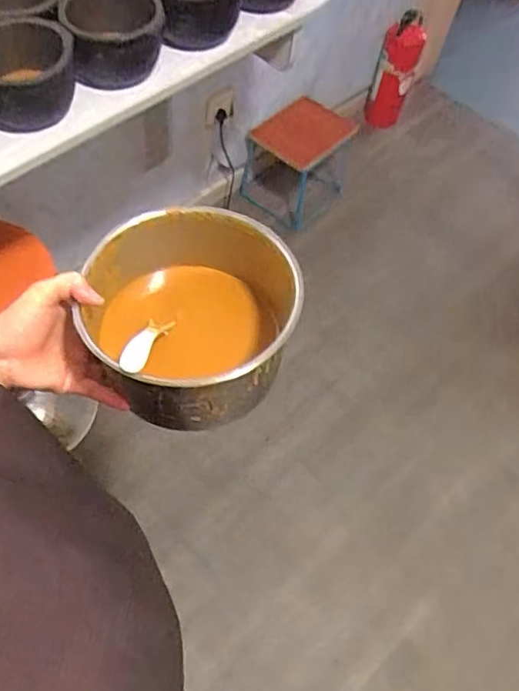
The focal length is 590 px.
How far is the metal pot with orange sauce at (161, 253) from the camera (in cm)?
54.3
